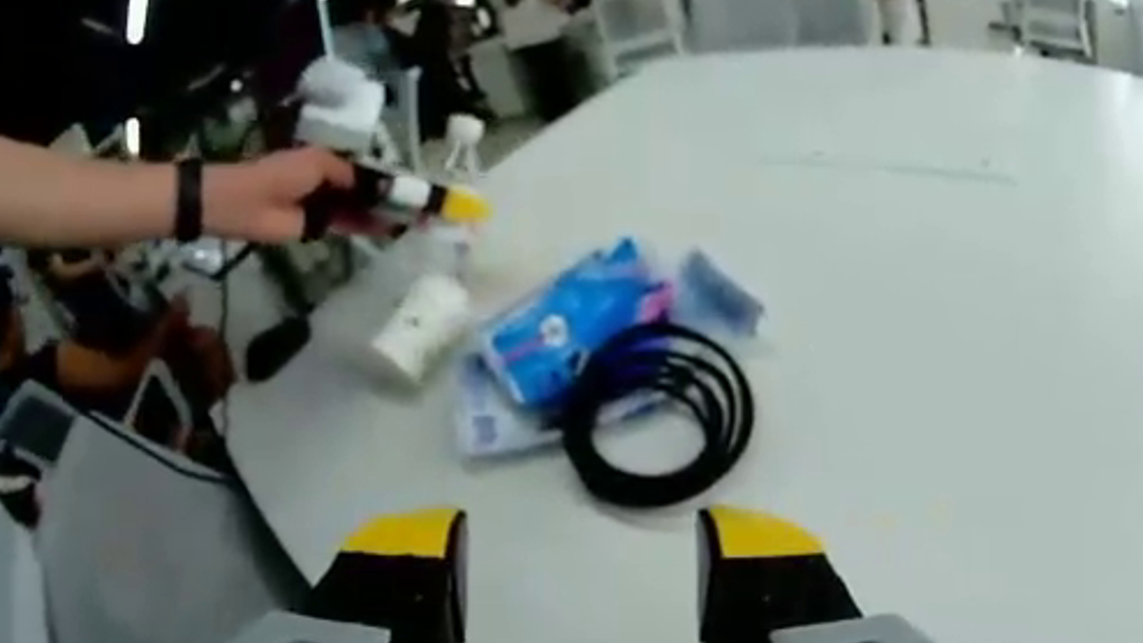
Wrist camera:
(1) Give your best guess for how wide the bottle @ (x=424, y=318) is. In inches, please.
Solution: 2.1 inches
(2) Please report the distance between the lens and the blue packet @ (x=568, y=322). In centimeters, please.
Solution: 34.2 centimeters
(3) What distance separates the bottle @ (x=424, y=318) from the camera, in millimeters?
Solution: 362 millimeters
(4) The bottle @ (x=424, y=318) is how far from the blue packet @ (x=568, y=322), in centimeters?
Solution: 11.0 centimeters
